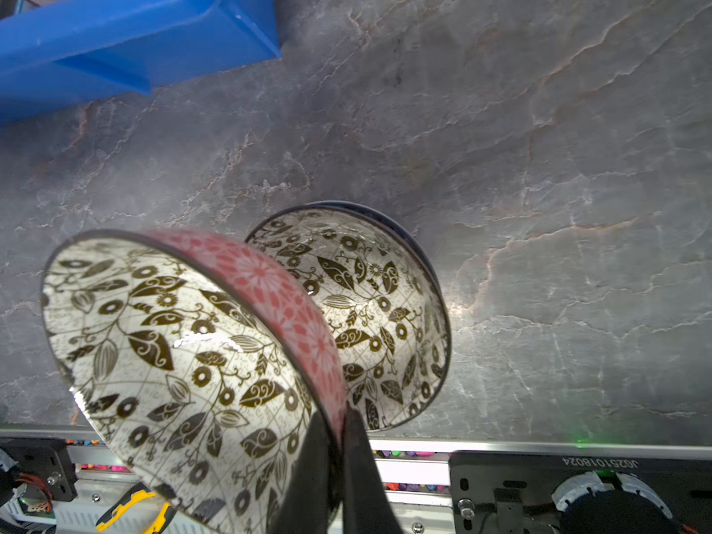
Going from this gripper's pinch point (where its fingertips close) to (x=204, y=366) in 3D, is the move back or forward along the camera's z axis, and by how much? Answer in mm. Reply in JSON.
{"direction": "forward", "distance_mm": 47}

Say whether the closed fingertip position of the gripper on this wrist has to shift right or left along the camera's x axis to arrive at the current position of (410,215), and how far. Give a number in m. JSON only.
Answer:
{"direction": "right", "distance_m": 0.044}

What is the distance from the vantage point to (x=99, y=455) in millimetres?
313

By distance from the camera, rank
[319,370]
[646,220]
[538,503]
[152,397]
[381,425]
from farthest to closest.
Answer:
[538,503] → [646,220] → [381,425] → [152,397] → [319,370]

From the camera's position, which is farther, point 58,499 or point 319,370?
point 58,499

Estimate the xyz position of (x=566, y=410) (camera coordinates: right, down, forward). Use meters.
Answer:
(0.144, 0.092, 0.223)

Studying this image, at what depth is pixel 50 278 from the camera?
9.3 cm

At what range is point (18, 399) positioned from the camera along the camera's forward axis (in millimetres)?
312

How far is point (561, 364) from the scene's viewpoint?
0.21m

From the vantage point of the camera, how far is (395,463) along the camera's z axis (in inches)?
10.13

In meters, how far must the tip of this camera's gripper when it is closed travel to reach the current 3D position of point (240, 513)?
0.06

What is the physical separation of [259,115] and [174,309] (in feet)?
0.45

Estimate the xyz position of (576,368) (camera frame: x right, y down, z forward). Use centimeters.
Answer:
(14.5, 6.3, 21.4)

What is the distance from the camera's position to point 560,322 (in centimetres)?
20.8

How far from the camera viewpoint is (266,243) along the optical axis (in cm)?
15.7

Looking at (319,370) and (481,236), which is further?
(481,236)

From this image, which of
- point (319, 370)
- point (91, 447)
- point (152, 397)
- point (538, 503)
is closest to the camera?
point (319, 370)

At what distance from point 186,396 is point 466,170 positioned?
0.641ft

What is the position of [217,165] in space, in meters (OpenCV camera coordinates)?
(-0.104, -0.071, 0.214)

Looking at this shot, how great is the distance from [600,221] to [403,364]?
0.14 metres

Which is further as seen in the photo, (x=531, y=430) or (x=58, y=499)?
(x=58, y=499)

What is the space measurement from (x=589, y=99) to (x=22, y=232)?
45.3cm

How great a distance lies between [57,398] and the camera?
302 mm

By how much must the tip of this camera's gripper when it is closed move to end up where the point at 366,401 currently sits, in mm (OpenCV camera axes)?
(14, 24, 79)

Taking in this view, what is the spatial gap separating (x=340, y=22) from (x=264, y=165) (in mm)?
97

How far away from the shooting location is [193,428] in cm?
13.7

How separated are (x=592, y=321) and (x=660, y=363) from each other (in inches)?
1.85
